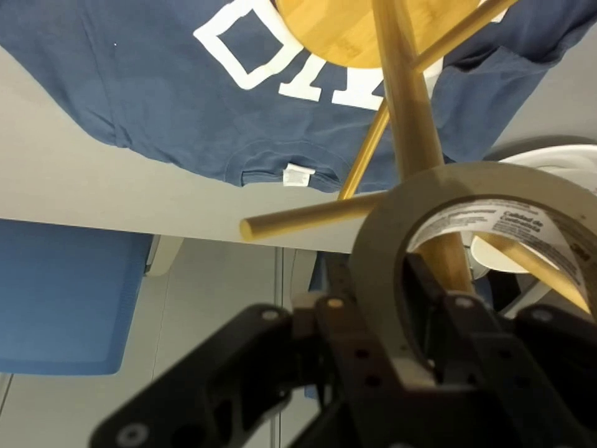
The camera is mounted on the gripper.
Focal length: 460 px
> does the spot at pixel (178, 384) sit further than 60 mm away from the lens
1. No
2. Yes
2. Yes
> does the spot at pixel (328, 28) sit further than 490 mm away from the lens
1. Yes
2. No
2. No
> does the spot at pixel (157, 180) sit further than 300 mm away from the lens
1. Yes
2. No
1. Yes
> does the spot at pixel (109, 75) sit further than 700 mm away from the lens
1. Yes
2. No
2. No
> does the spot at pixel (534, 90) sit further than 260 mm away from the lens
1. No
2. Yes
2. Yes
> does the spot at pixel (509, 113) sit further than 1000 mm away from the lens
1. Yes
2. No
2. No
